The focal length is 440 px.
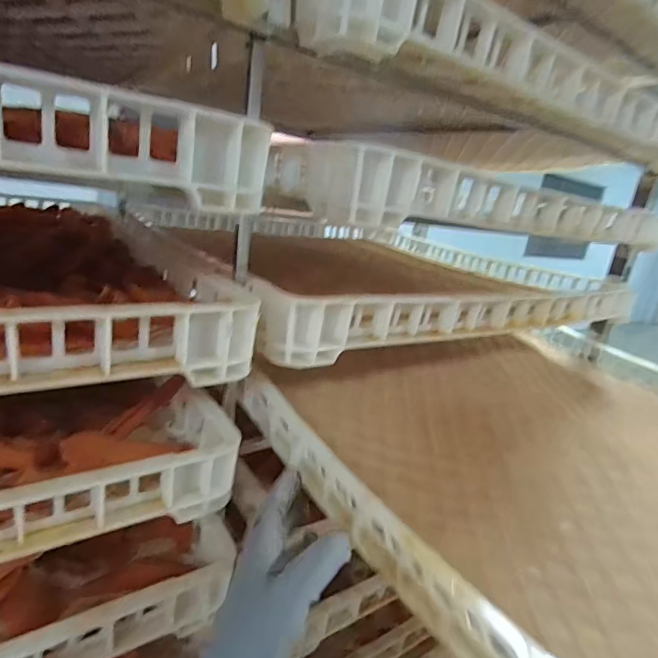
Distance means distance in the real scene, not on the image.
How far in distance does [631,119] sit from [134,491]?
2.246ft

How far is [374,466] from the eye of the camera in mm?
455

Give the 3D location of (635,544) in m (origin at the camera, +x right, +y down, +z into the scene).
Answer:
(0.277, 0.195, 0.398)

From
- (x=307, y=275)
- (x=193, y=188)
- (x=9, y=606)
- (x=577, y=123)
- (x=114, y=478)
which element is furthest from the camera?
(x=307, y=275)

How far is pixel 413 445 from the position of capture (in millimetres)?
502

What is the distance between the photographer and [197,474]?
360mm

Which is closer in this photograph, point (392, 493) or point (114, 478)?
point (114, 478)

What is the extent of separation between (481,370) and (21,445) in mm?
577

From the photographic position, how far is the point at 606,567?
1.241ft

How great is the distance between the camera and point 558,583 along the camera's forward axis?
367 mm

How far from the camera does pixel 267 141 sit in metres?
0.30

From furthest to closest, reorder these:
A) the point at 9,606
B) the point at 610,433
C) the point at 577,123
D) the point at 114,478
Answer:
the point at 610,433, the point at 577,123, the point at 9,606, the point at 114,478

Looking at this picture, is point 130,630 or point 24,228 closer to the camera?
point 130,630

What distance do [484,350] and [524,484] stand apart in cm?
32.3

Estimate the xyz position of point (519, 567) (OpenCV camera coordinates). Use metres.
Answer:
(0.165, 0.206, 0.380)

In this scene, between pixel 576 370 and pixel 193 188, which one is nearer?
pixel 193 188

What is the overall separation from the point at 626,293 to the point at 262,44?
0.63m

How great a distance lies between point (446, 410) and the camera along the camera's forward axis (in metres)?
0.57

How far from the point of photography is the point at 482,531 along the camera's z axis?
1.352 feet

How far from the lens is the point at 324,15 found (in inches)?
12.04

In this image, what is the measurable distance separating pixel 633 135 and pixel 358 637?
75.4 cm

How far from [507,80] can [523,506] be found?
0.41 metres

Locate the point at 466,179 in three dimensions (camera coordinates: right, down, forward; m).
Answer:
(0.126, -0.137, 0.403)
